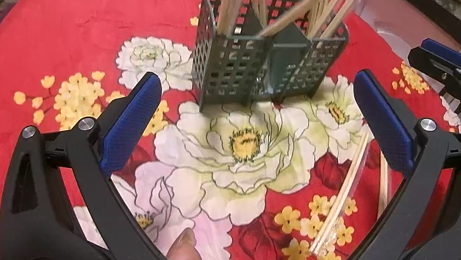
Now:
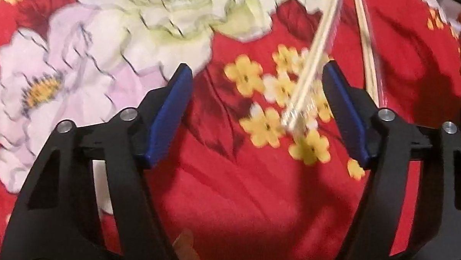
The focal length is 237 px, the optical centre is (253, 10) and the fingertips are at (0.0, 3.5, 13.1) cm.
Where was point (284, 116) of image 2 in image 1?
[312, 244]
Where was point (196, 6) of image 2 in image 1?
[254, 170]
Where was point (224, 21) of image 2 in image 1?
[274, 180]
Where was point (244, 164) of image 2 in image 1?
out of view
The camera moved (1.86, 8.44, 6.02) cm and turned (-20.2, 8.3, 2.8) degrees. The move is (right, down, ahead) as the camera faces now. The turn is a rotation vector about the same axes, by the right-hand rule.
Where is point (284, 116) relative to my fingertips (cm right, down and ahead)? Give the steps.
Same point in image 1: (312, 244)
Lens distortion: too large to triangulate
Estimated depth ≈ 14.4 cm
Right of the camera ≈ 2.0 cm
Down from the camera ≈ 6.9 cm
From the fingertips = (right, down, depth) - fingertips = (2.0, 6.9, 14.4) - (0.0, 3.5, 13.1) = (2.0, 3.4, 1.3) cm
Between the fingers? no
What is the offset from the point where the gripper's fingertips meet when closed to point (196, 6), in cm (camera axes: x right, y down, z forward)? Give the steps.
Same point in image 1: (254, 170)
Lens distortion: too large to triangulate
Estimated depth ≈ 18.2 cm
Right of the camera = (x - centre x) * depth / focal length = (196 - 253) * 18.2 / 237 = -4.4 cm
Down from the camera = (y - centre y) * depth / focal length = (6 - 10) * 18.2 / 237 = -0.3 cm
From the fingertips = (right, down, depth) - fingertips = (-4.4, -0.3, 18.2) - (0.0, 3.5, 13.1) = (-4.4, -3.8, 5.1) cm
Between the fingers? no
